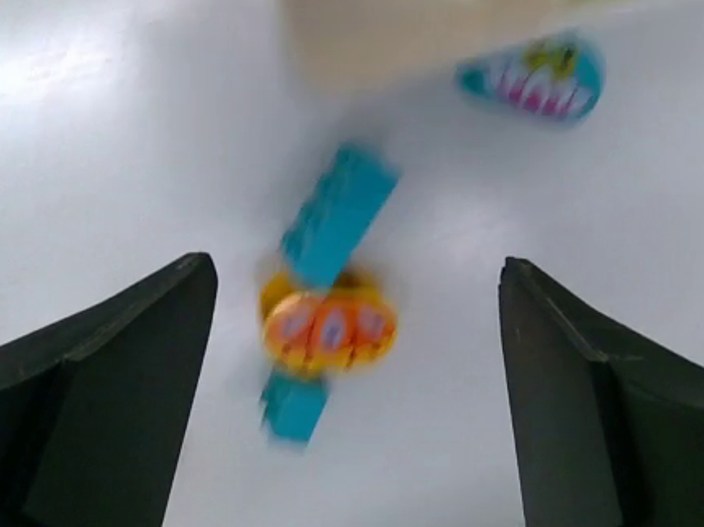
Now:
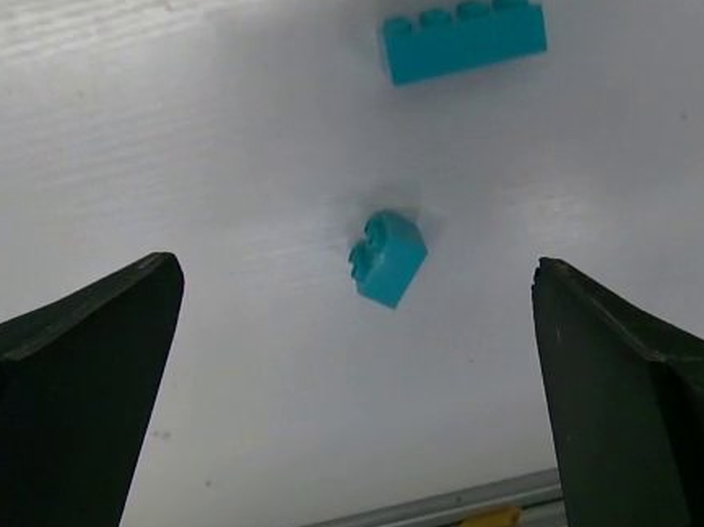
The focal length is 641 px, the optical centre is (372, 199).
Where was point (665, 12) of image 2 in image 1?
[513, 155]
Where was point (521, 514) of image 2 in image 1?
out of view
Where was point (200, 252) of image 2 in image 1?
hidden
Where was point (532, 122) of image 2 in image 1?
[410, 263]
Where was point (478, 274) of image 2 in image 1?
[380, 397]
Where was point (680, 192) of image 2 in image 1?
hidden
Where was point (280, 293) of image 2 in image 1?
[198, 444]
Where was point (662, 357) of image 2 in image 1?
on the gripper
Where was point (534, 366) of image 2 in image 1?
[443, 467]
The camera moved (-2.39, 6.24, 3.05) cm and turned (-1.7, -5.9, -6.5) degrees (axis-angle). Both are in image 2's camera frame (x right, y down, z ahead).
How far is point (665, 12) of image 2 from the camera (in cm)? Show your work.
In image 1: (513, 155)
Lens distortion: small
Corrected for the turn = (513, 155) rotated by (1.7, 5.9, 6.5) degrees = (590, 155)
Disparity in y = 155 − 12 = 143 px
Pixels from centre = 155 − 199 = -44 px
Depth = (focal length × move down − pixels from centre × move ahead) / disparity = (641 × 6.24 − (-44) × 3.05) / 143 = (3999.84 − (-134.2)) / 143 = 4134.04 / 143 = 28.9 cm
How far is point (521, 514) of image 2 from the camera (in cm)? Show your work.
In image 1: out of view, so can't triangulate
Depth ≈ 38.1 cm
